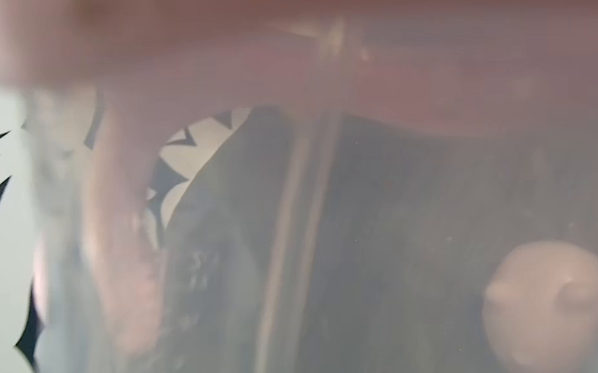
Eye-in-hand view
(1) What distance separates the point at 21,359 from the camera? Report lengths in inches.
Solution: 20.8 inches
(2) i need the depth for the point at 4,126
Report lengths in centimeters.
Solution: 49.2 centimeters
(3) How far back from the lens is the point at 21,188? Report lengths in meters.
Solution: 0.508 meters
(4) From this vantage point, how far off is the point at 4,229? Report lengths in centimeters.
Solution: 50.4 centimeters
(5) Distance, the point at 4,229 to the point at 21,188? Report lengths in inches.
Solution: 2.0 inches
